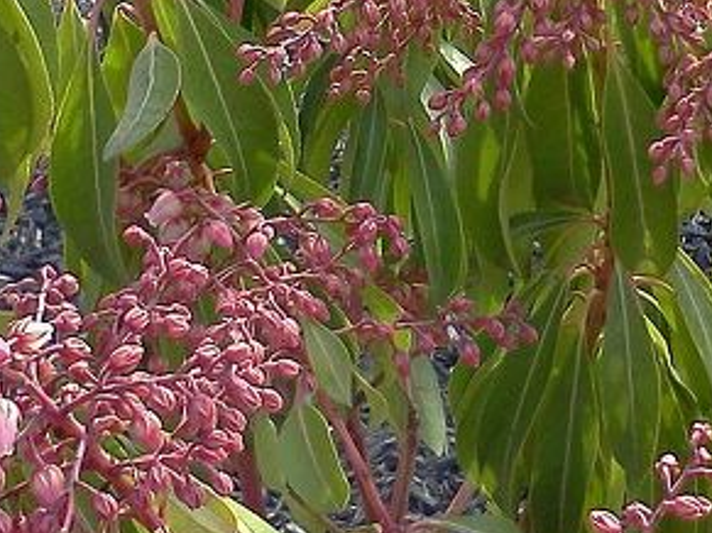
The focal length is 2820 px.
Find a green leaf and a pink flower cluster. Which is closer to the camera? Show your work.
Green leaf: pixel (86, 162), depth ≈ 94.2 cm
Pink flower cluster: pixel (42, 460), depth ≈ 80.7 cm
Depths: 80.7 < 94.2
Closer to the camera: pink flower cluster
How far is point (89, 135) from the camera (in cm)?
94.3
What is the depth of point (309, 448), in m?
0.95
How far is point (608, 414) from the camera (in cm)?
96.3
